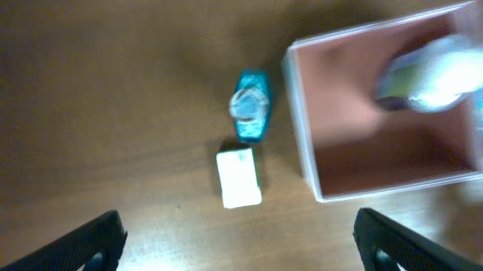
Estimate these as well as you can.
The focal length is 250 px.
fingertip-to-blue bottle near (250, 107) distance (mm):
132
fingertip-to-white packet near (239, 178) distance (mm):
278
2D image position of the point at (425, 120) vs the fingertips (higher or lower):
higher
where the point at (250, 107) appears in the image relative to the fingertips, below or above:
above
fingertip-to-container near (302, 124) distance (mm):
216
